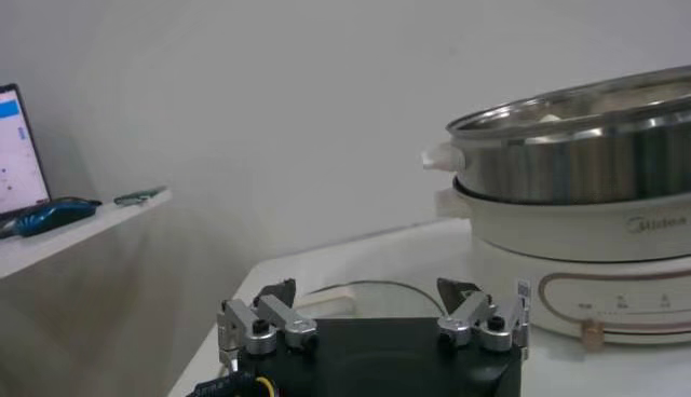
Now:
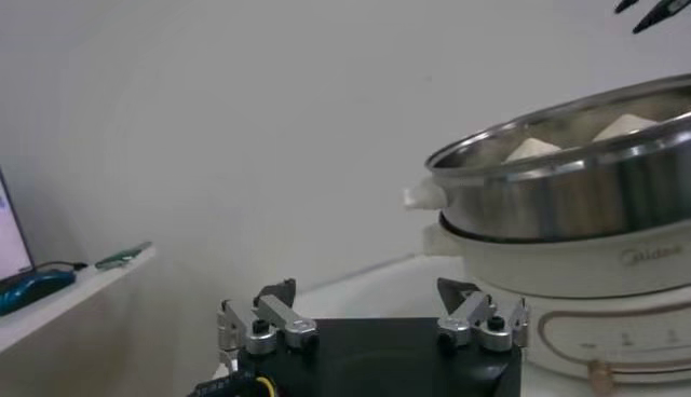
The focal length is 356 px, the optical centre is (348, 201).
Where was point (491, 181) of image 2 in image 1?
[509, 145]
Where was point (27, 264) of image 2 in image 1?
[45, 197]
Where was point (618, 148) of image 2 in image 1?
[637, 119]
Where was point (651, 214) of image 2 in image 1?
[663, 183]
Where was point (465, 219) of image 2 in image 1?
[481, 181]
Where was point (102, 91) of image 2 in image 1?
[126, 31]
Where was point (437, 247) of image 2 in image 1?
[449, 210]
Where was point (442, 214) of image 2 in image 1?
[456, 179]
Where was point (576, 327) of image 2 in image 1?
[575, 288]
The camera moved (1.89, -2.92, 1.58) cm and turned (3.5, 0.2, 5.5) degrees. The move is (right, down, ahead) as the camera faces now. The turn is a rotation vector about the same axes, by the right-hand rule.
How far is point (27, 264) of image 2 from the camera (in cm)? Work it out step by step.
Same point in image 1: (45, 197)
Lens distortion: small
Without the rotation = (45, 197) rotated by (-3.5, -0.2, -5.5) degrees = (44, 248)
Parallax in x = 44 - 27 = 17 px
Pixels from centre = 44 - 348 = -304 px
Depth = (focal length × move right - pixels from centre × move ahead) / parallax = (356 × 1.89 - (-304) × 1.58) / 17 = (672.84 - (-480.32)) / 17 = 1153.16 / 17 = 67.8 cm
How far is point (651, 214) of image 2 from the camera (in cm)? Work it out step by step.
Same point in image 1: (663, 183)
Lens distortion: small
Without the rotation = (663, 183) rotated by (-3.5, -0.2, -5.5) degrees = (657, 175)
Parallax in y = 175 - 214 = -39 px
Pixels from centre = 175 - 201 = -26 px
Depth = (focal length × move down - pixels from centre × move ahead) / parallax = (356 × (-2.92) - (-26) × 1.58) / (-39) = (-1039.52 - (-41.08)) / (-39) = -998.44 / (-39) = 25.6 cm
